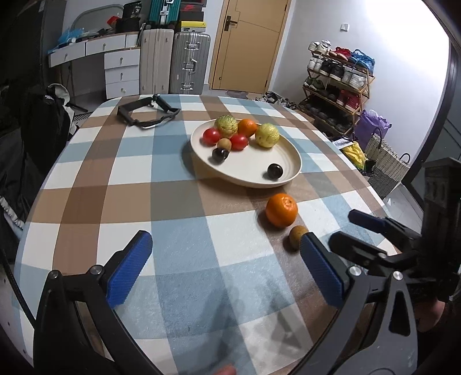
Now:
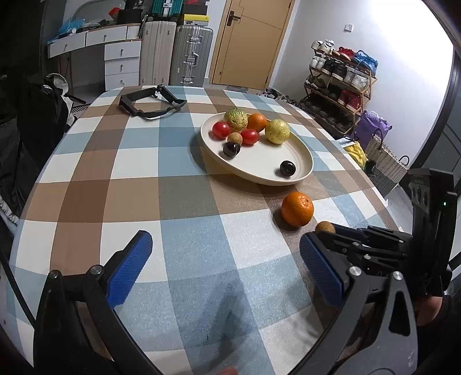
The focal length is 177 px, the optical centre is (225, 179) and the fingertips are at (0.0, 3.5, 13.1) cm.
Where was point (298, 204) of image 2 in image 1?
[281, 205]
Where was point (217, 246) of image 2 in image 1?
[201, 245]
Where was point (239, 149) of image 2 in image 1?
[227, 154]
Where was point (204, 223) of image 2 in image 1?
[190, 224]
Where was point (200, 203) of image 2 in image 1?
[188, 206]
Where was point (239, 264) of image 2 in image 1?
[222, 262]
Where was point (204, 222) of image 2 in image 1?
[190, 223]
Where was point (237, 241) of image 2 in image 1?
[220, 240]
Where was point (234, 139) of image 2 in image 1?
[223, 144]
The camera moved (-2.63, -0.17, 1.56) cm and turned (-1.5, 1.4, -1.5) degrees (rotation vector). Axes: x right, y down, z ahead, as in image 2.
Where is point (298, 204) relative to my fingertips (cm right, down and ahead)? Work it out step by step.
In image 1: (281, 205)
Lens distortion: too large to triangulate
Depth ≈ 21.3 cm
Right of the camera ≈ 9.4 cm
Down from the camera ≈ 3.2 cm
Offset = (right, down, depth) - fingertips = (9.4, 3.2, 21.3) - (0.0, 3.5, 13.1) = (9.4, -0.3, 8.2) cm
If I closed now, would that point be between the fingertips? no
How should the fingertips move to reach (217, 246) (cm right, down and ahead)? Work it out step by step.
In image 1: (201, 245)
Lens distortion: small
Without the rotation = (201, 245) rotated by (1.5, -1.4, 1.5) degrees = (195, 239)
Parallax in x = 195 - 217 = -22 px
Pixels from centre = 195 - 225 = -30 px
Depth = (focal length × move right - pixels from centre × move ahead) / parallax = (177 × (-2.63) - (-30) × 1.56) / (-22) = (-465.51 - (-46.8)) / (-22) = -418.71 / (-22) = 19.0 cm
Right of the camera ≈ -1.0 cm
Down from the camera ≈ 7.5 cm
Offset = (right, down, depth) - fingertips = (-1.0, 7.5, 19.0) - (0.0, 3.5, 13.1) = (-1.0, 4.0, 5.9) cm
If I closed now, would that point be between the fingertips? no
